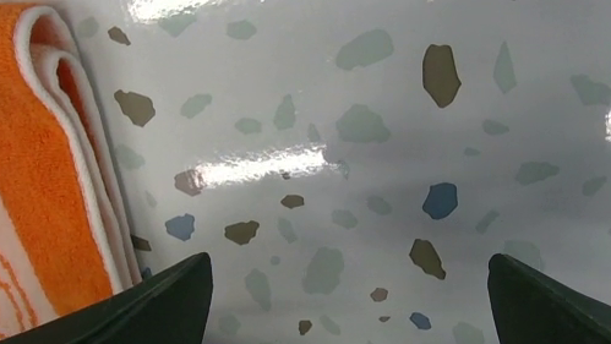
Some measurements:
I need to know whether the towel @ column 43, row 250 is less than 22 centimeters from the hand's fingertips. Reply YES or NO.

YES

